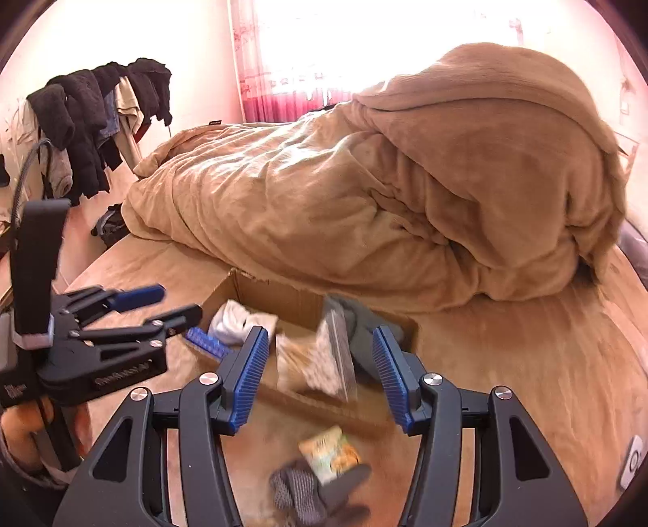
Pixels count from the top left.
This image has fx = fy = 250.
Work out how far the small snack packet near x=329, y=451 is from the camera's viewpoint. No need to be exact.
About 19cm
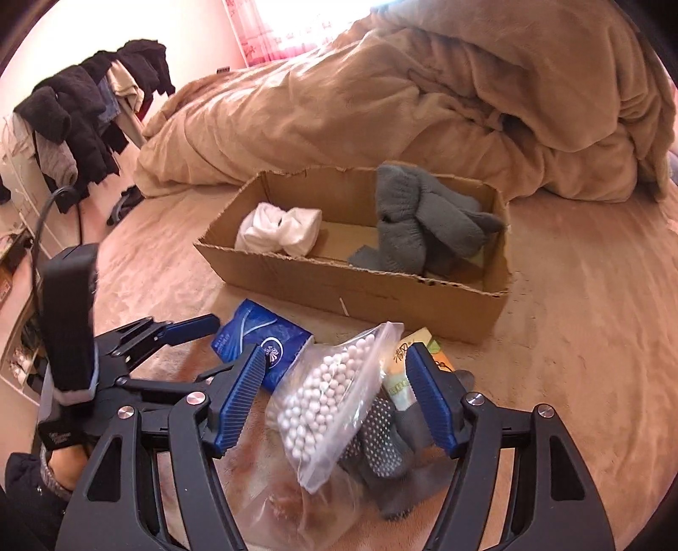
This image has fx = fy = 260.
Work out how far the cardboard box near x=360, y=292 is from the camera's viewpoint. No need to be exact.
About 17cm
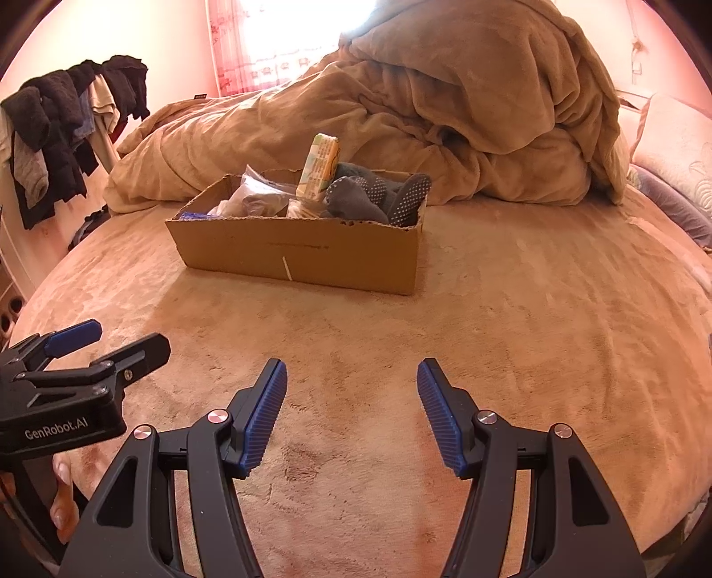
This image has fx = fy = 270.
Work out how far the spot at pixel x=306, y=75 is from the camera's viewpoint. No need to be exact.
About 51cm
